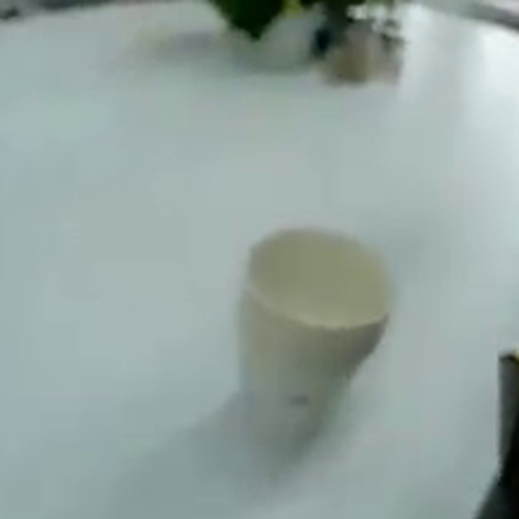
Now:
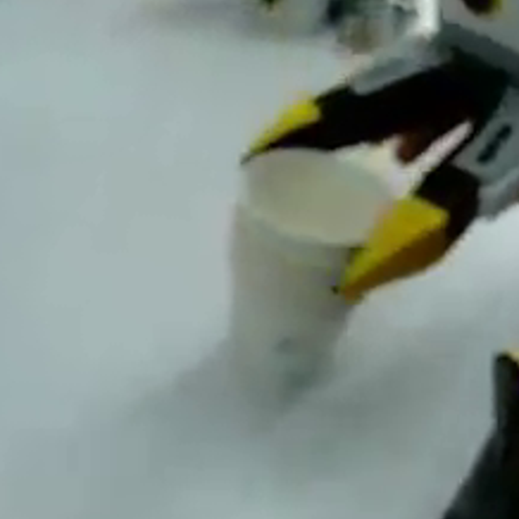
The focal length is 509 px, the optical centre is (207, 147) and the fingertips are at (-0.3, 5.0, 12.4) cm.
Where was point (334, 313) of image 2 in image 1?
[341, 369]
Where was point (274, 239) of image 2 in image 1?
[283, 317]
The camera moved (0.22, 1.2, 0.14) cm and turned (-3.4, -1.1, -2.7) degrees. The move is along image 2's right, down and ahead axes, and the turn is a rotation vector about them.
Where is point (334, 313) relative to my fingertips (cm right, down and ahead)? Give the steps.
Same point in image 1: (341, 369)
Lens distortion: too large to triangulate
Depth ~ 21.8 cm
Right of the camera ~ 5.8 cm
Down from the camera ~ 7.5 cm
Offset = (right, down, depth) - fingertips = (5.8, 7.5, 21.8) - (-0.3, 5.0, 12.4) = (6.1, 2.5, 9.4) cm
Between the fingers? no
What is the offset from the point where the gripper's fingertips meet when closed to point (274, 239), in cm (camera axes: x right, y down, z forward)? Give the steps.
Same point in image 1: (283, 317)
Lens distortion: too large to triangulate
Depth ~ 20.4 cm
Right of the camera = (x - centre x) * depth / focal length = (274 - 207) * 20.4 / 509 = 2.7 cm
Down from the camera = (y - centre y) * depth / focal length = (239 - 147) * 20.4 / 509 = 3.7 cm
Offset = (right, down, depth) - fingertips = (2.7, 3.7, 20.4) - (-0.3, 5.0, 12.4) = (3.0, -1.3, 8.0) cm
Between the fingers? no
